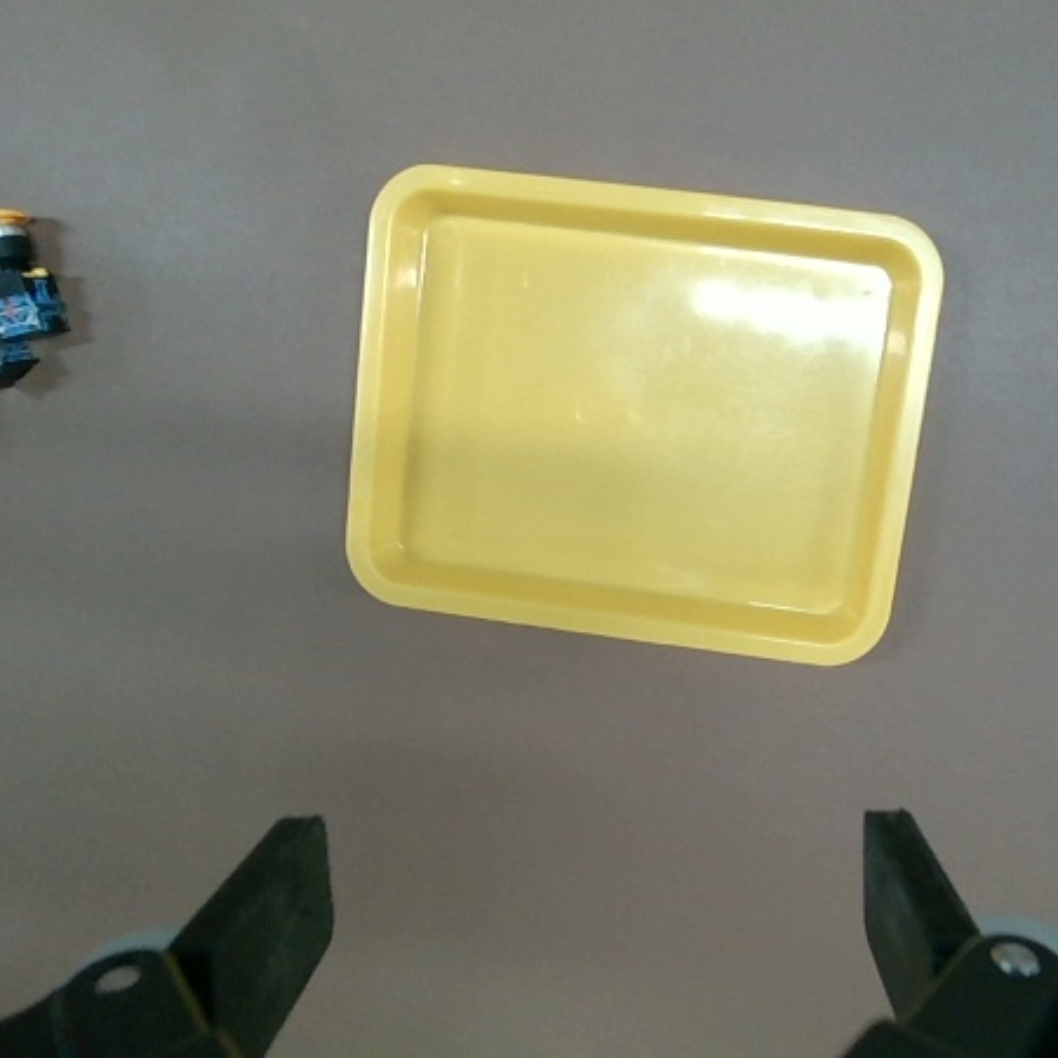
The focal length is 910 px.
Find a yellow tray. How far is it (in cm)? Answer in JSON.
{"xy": [638, 424], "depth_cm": 55.9}
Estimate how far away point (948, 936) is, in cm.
11.3
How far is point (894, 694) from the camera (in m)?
0.567
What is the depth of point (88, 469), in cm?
59.7
